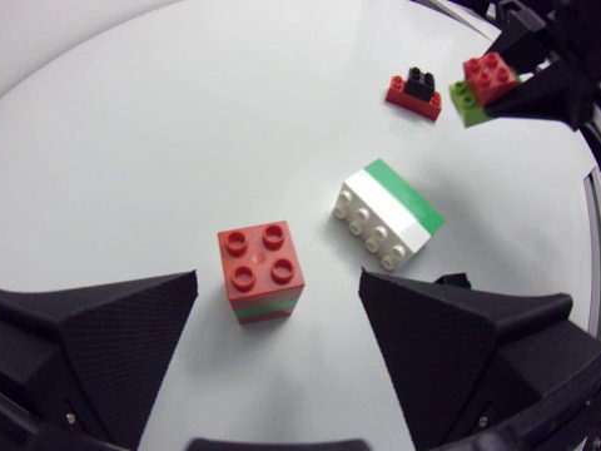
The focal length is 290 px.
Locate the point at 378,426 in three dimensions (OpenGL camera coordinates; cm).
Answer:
(4.8, -11.7, -13.1)

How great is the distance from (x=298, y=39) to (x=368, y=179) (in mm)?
292

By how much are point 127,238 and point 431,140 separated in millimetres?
285

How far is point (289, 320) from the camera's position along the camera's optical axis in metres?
0.160

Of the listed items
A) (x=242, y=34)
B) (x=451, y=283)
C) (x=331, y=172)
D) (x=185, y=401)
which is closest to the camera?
(x=185, y=401)

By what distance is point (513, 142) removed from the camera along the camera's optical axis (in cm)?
29.2

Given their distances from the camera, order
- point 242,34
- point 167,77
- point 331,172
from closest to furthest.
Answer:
point 331,172
point 167,77
point 242,34

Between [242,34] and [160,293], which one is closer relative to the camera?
[160,293]

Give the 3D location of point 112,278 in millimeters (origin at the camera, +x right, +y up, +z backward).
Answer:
(-122, -37, -155)

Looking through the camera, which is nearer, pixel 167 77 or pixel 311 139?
pixel 311 139

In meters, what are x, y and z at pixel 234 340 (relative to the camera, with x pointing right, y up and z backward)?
(-0.036, -0.066, -0.150)

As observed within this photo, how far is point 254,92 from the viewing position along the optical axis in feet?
0.867

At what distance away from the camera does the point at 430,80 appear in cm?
25.5

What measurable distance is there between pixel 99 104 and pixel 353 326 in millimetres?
330

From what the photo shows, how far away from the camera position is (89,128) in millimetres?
219

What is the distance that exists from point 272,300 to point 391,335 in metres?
0.055

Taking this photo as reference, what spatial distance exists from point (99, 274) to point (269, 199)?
132 millimetres

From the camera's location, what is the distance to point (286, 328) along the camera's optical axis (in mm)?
157

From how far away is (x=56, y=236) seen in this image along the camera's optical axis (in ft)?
0.526

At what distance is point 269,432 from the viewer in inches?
4.92

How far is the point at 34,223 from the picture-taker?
0.160m

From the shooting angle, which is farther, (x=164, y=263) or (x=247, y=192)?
(x=247, y=192)

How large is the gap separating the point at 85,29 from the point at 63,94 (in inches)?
9.60
